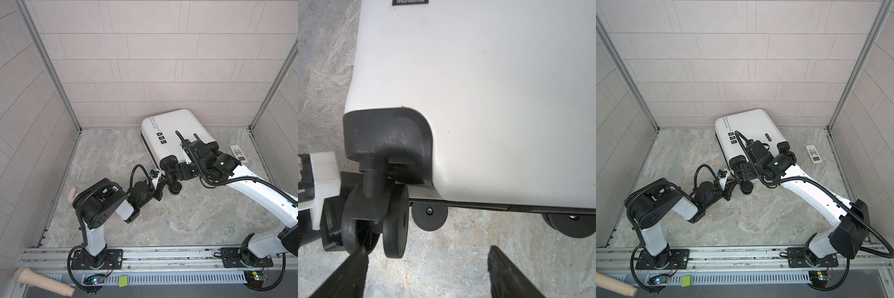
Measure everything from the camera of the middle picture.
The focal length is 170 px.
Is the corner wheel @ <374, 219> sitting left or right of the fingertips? left
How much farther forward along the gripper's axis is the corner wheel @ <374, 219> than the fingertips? 23 millimeters
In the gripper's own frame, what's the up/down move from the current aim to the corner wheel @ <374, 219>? 4 millimeters up
